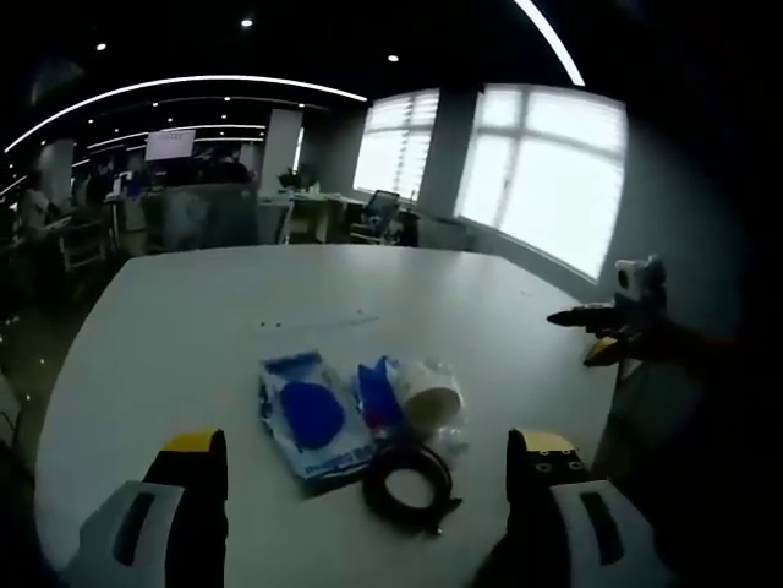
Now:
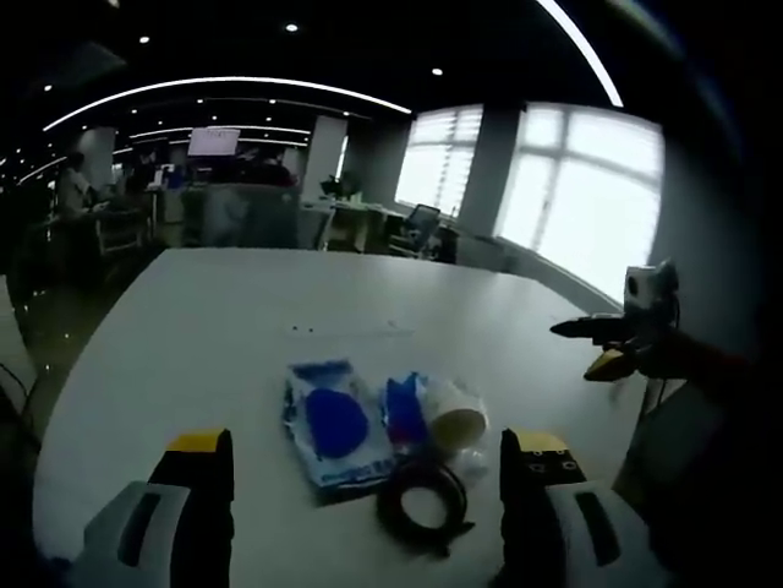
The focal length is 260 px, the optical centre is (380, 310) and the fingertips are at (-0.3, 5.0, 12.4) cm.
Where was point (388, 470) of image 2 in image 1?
[369, 456]
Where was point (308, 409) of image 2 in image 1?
[284, 404]
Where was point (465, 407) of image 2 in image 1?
[437, 385]
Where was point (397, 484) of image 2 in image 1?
[379, 468]
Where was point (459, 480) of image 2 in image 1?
[441, 459]
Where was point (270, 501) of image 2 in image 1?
[259, 499]
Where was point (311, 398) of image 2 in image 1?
[285, 392]
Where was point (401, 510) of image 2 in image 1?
[387, 492]
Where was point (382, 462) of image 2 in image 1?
[362, 448]
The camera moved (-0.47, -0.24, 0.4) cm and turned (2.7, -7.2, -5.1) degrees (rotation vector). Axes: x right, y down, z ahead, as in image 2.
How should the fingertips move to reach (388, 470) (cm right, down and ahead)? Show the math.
In image 1: (369, 456)
Lens distortion: too large to triangulate
Depth by eye ≈ 27.0 cm
Right of the camera ≈ 0.9 cm
Down from the camera ≈ 19.2 cm
From the fingertips = (right, down, depth) - fingertips = (0.9, 19.2, 27.0) - (-0.3, 5.0, 12.4) = (1.2, 14.2, 14.6) cm
Between the fingers? no
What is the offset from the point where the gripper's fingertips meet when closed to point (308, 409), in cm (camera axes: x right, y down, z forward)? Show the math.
In image 1: (284, 404)
Lens distortion: small
Corrected for the turn = (284, 404) rotated by (-2.7, 7.2, 5.1) degrees = (310, 407)
Parallax in x = 310 - 308 = 2 px, too small to triangulate
Depth by eye ≈ 33.3 cm
Right of the camera ≈ -10.0 cm
Down from the camera ≈ 13.8 cm
From the fingertips = (right, down, depth) - fingertips = (-10.0, 13.8, 33.3) - (-0.3, 5.0, 12.4) = (-9.7, 8.8, 20.9) cm
Between the fingers? no
